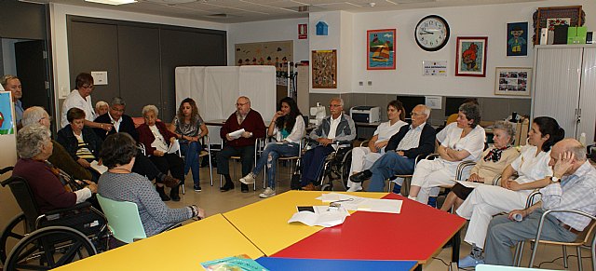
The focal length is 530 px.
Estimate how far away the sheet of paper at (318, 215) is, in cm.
306.6
